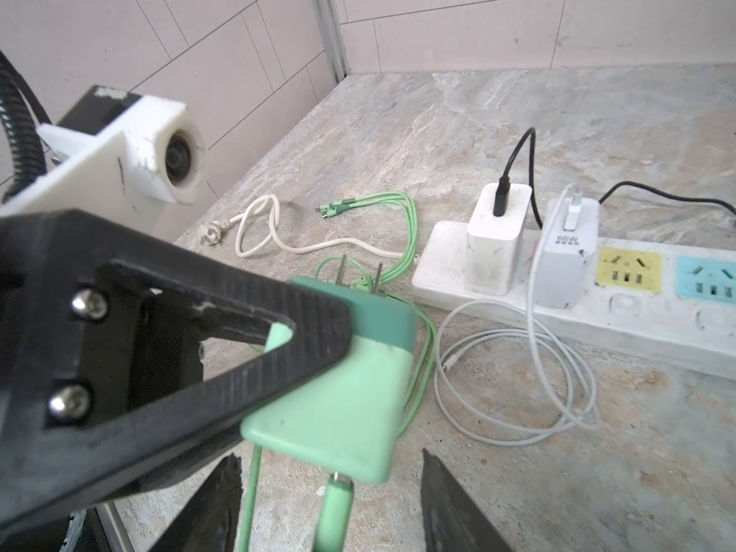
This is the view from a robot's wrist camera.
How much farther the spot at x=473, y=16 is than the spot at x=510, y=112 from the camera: 82 mm.
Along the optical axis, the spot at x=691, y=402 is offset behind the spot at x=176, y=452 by 157 mm.
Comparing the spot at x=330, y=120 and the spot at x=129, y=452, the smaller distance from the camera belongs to the spot at x=129, y=452.
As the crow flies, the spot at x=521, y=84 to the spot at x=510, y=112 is 64 mm.
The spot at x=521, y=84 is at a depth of 487 mm.
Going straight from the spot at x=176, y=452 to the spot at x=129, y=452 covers 10 mm.
